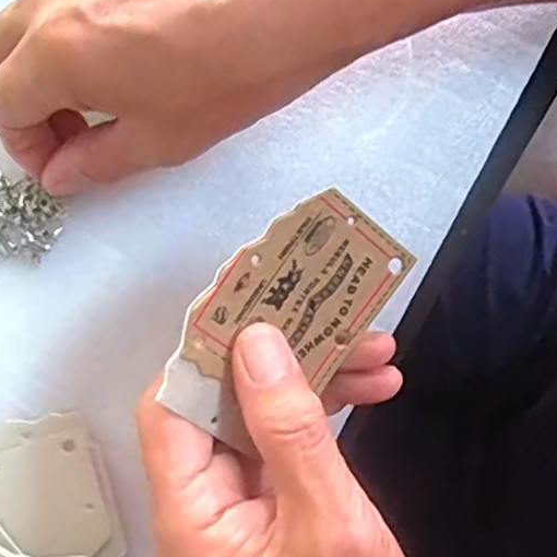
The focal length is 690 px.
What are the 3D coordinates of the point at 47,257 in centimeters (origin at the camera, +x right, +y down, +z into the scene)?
(-9.3, -0.9, 27.3)

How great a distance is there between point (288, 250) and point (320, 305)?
0.072ft

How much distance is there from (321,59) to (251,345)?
8.9 centimetres

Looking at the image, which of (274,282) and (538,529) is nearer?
(274,282)

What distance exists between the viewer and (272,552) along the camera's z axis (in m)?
0.201

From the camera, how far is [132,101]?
8.20 inches

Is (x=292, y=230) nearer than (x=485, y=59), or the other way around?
(x=292, y=230)

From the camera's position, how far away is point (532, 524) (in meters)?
0.358

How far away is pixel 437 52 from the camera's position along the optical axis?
282 millimetres

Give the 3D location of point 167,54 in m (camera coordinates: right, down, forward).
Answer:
(-0.033, -0.066, 0.200)

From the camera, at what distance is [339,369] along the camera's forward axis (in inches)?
9.32

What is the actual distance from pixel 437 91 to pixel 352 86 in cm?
3.5

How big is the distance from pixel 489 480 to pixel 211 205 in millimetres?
227

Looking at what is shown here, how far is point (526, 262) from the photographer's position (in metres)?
0.424

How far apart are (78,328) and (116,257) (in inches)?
1.26

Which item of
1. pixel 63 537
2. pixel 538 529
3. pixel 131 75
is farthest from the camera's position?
pixel 538 529

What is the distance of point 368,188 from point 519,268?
0.185 metres

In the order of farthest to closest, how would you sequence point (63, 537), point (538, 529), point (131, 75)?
point (538, 529), point (63, 537), point (131, 75)

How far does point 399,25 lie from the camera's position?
0.205 m

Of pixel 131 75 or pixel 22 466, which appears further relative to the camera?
pixel 22 466

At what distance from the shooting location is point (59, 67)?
0.663ft

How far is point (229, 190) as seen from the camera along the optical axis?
0.905 feet

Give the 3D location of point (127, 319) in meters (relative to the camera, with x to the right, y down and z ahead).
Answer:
(-0.060, 0.016, 0.273)
